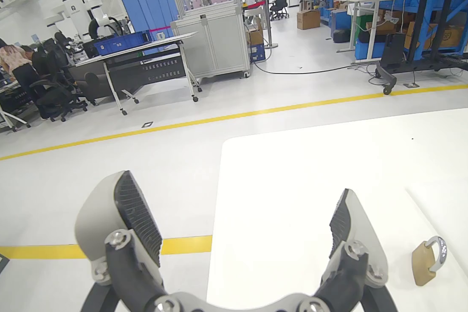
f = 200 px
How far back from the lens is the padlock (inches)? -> Its depth is about 8.9 inches.
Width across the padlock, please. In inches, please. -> The padlock: about 1.4 inches.
